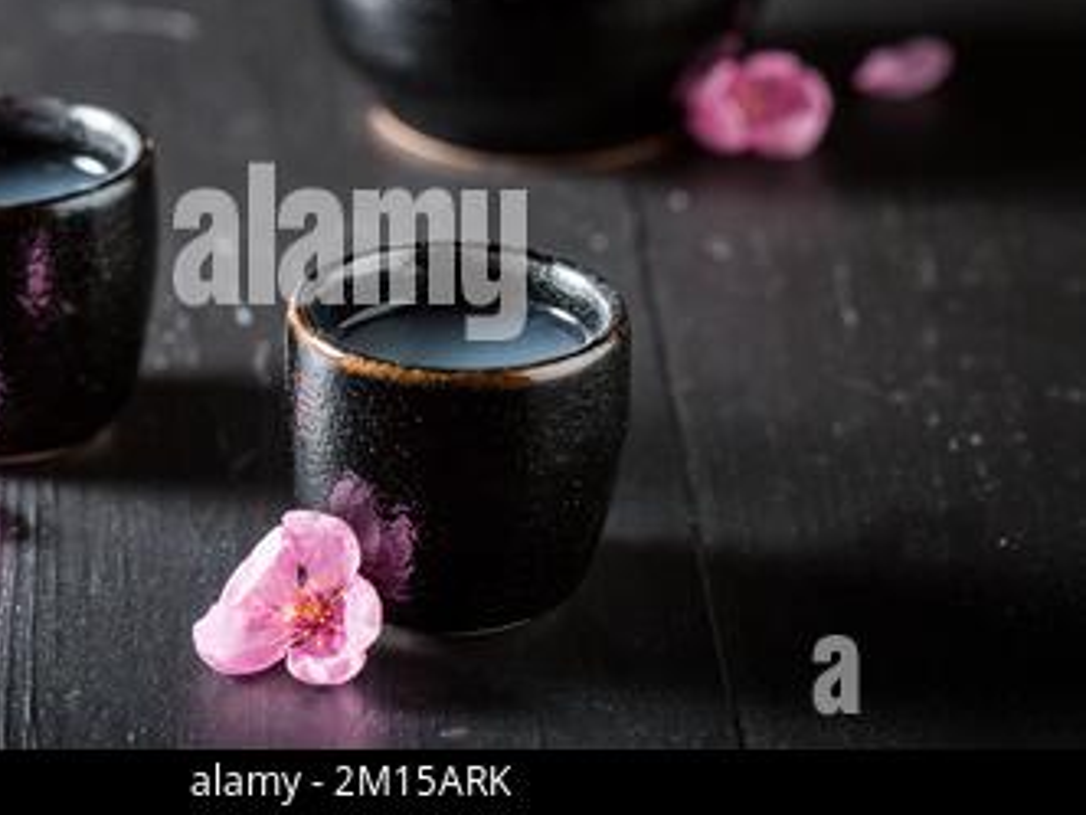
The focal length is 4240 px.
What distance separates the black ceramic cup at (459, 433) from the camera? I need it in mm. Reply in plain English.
From the lens, the black ceramic cup at (459, 433) is about 604 mm away.

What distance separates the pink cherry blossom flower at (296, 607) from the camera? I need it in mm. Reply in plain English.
From the lens, the pink cherry blossom flower at (296, 607) is about 619 mm away.

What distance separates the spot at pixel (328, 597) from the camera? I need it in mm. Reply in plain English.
From the lens, the spot at pixel (328, 597) is about 619 mm away.

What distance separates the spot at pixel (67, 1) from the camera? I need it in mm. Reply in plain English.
From the lens, the spot at pixel (67, 1) is about 879 mm away.

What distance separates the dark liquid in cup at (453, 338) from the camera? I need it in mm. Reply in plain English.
From the lens, the dark liquid in cup at (453, 338) is about 630 mm away.

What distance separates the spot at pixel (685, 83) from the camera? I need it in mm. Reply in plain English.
From the lens, the spot at pixel (685, 83) is about 802 mm away.

